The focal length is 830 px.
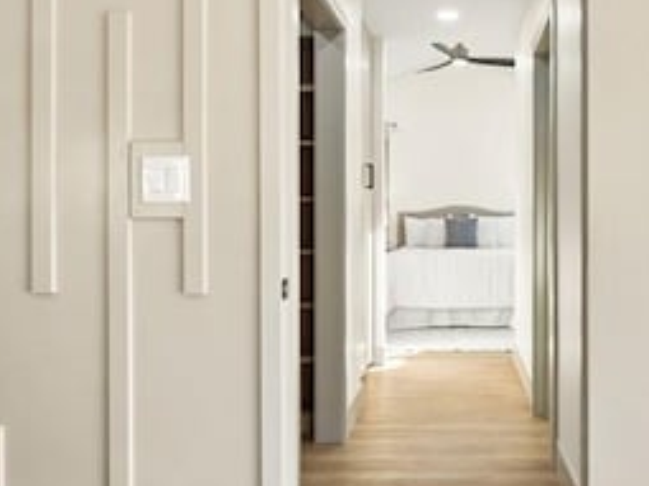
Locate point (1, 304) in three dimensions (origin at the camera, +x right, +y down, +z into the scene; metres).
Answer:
(-0.85, 0.16, 2.41)

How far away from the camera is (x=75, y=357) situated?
239cm

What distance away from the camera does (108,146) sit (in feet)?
7.73

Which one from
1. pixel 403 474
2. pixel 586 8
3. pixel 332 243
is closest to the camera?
pixel 586 8

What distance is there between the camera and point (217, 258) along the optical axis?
232cm

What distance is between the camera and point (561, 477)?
334 cm

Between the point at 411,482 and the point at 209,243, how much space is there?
5.59 ft

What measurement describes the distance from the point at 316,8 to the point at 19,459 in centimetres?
227

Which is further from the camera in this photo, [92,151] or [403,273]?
[403,273]

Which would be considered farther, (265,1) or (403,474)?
(403,474)

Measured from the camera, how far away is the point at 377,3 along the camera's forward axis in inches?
208

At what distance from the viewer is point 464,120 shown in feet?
29.5

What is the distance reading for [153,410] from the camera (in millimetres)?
2358

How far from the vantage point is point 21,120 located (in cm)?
240

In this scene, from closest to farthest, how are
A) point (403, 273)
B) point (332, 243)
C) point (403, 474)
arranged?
point (403, 474), point (332, 243), point (403, 273)

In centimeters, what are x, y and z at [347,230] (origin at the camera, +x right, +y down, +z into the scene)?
(14, -7, 432)

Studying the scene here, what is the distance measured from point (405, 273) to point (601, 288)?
18.0ft

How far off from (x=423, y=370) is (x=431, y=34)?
8.32 ft

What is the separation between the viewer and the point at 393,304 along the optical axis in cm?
758

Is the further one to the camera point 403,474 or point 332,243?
point 332,243

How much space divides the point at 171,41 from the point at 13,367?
97cm

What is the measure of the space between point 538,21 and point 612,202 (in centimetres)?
256

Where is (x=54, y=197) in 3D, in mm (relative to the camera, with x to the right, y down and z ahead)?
(-706, -126, 2385)
